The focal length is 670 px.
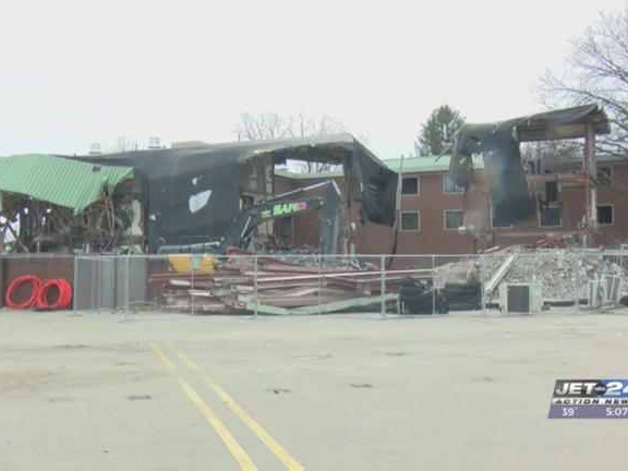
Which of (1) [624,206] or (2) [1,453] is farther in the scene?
(1) [624,206]

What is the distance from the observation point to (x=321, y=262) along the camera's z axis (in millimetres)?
22380

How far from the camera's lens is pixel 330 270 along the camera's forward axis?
2140 cm

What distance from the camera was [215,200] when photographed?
28.1 metres

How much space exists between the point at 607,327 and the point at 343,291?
7.60 metres

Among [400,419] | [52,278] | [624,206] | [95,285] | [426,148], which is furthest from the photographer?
[426,148]

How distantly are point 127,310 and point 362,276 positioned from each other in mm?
7335

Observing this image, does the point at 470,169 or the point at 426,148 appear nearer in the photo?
the point at 470,169

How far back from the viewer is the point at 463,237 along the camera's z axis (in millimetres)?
39293

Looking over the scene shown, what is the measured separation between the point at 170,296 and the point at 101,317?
90.2 inches

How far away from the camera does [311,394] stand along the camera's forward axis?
27.6 ft

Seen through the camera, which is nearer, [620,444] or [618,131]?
[620,444]

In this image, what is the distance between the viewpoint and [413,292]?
20351 mm

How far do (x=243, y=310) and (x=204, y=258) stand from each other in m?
2.43

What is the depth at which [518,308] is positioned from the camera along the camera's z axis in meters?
20.3

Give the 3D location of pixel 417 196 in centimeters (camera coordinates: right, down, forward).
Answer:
(625, -236, 4131)

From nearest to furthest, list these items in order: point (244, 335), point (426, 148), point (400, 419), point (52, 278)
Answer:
point (400, 419) < point (244, 335) < point (52, 278) < point (426, 148)

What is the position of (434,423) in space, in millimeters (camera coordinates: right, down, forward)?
(1221, 1913, 6908)

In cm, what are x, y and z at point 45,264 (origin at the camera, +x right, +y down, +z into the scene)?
(-1060, 114, 2591)

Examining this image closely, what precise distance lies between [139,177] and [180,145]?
14.1ft

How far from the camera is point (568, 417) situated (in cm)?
715

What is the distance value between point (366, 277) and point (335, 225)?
10.0ft

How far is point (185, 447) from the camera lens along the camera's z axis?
595 cm
